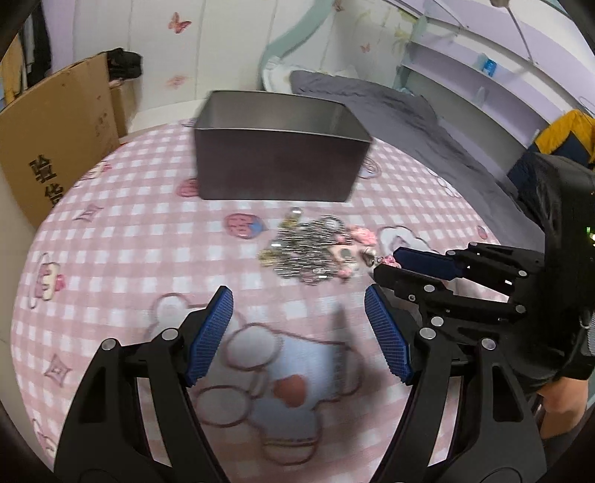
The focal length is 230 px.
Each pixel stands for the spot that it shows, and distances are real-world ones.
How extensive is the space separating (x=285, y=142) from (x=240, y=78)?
4.247ft

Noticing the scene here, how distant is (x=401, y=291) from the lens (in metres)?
0.14

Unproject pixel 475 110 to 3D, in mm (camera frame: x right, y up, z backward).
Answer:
(1167, 785, -1033)

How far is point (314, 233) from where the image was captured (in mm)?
182

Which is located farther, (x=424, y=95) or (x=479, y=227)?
(x=424, y=95)

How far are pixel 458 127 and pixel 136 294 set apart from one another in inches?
70.99

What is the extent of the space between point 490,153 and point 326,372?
1629 mm

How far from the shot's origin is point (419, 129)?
3.326ft

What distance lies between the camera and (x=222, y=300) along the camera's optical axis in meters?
0.10

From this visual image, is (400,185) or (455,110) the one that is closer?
(400,185)

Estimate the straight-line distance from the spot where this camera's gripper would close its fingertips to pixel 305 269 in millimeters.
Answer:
29

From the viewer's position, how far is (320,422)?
0.09m

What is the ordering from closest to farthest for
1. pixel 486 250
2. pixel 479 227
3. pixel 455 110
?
pixel 486 250 → pixel 479 227 → pixel 455 110

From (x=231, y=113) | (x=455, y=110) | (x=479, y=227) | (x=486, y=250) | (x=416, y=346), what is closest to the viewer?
(x=416, y=346)

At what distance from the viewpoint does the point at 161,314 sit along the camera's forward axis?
0.12 metres

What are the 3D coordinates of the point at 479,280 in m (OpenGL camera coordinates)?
(0.133, -0.038, -0.129)

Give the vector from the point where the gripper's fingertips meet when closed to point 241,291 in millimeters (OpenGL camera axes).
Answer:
(-36, -4, -9)

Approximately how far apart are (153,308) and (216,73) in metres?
1.34

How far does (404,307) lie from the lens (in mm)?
152

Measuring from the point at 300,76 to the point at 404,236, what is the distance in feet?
3.76

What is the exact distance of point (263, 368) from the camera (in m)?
0.11

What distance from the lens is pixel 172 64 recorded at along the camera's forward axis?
845mm

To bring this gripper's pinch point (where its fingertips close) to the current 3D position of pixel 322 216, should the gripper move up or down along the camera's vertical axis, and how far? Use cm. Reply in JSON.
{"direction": "up", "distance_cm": 4.6}

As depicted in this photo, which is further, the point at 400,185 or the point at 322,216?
the point at 400,185

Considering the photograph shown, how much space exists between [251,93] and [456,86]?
164.4 cm

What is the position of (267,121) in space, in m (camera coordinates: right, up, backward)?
(-0.035, 0.117, -0.228)

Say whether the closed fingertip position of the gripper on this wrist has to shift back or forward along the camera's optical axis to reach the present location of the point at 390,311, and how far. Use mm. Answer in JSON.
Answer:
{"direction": "back", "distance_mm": 44}
